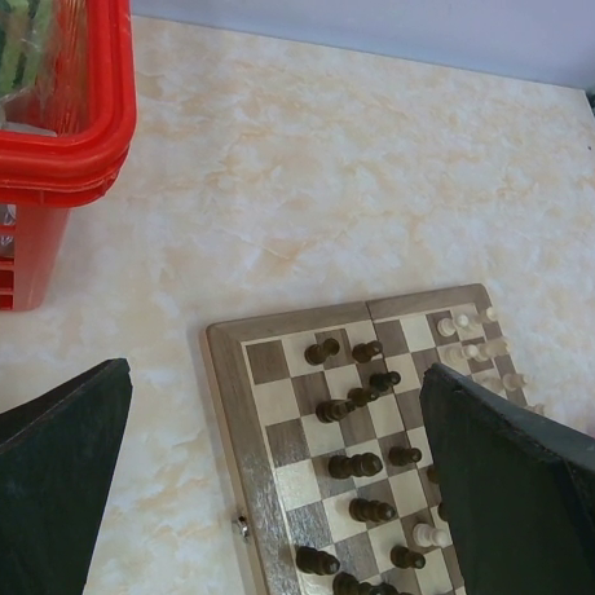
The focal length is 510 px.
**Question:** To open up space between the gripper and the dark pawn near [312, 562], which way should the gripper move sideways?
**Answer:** Left

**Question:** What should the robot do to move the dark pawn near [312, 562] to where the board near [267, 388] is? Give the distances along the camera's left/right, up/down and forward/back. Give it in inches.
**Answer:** Left 1 inch, up 4 inches and forward 2 inches

